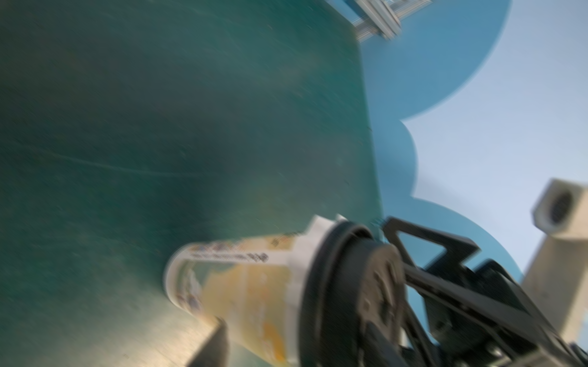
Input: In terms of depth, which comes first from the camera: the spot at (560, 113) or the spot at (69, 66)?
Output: The spot at (69, 66).
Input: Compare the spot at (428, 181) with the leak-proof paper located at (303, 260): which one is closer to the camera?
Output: The leak-proof paper located at (303, 260).
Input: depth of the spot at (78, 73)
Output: About 168 millimetres.
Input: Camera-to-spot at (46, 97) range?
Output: About 154 millimetres.
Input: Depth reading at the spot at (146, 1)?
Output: About 208 millimetres.
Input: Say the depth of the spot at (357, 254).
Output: About 98 millimetres.
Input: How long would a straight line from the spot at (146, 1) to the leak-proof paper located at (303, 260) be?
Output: About 253 millimetres.
